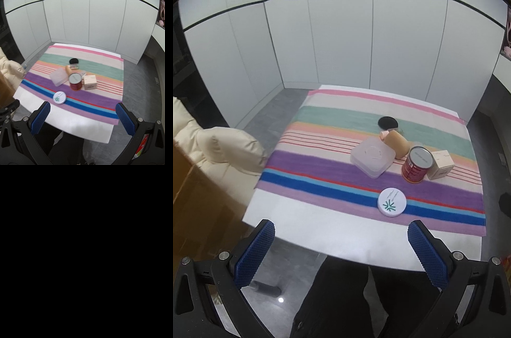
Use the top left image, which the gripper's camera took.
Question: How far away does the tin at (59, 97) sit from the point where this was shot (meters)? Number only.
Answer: 0.316

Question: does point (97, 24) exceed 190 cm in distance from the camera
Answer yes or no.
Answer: No

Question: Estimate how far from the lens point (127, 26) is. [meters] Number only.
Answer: 0.694

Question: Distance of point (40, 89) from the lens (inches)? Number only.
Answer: 14.0

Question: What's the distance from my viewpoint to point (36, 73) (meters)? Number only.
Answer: 0.412

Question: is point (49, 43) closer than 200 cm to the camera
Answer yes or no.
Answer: Yes

